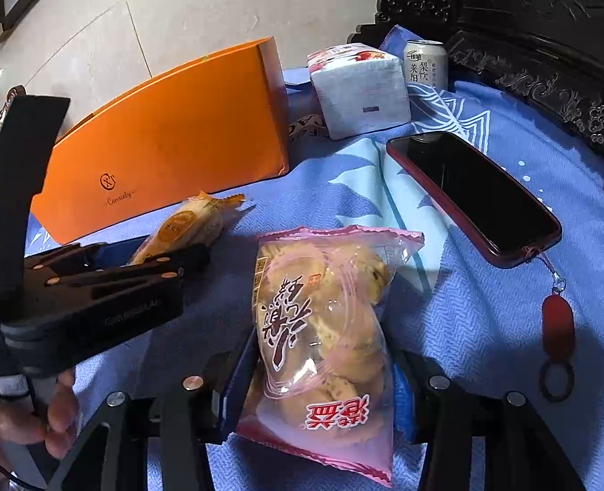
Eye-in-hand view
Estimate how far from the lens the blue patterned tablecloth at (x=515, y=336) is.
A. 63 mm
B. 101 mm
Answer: B
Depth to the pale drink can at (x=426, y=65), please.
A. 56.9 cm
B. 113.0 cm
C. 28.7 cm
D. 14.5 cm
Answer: C
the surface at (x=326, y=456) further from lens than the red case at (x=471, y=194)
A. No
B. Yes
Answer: A
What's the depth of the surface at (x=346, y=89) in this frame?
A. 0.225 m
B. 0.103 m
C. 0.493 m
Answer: A
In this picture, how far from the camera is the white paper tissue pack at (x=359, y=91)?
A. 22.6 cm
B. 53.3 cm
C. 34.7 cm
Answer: A
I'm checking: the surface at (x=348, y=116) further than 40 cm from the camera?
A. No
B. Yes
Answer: A
